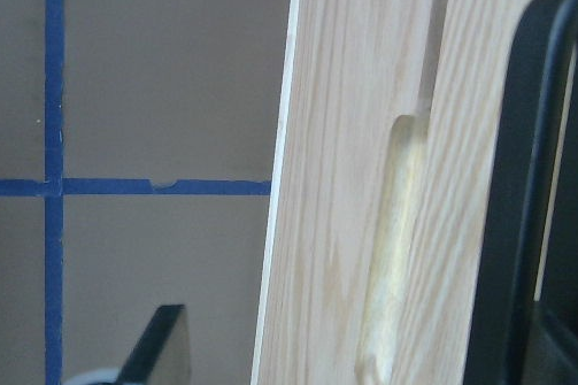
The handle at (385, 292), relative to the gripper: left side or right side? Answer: right
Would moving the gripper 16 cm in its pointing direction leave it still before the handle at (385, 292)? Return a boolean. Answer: False
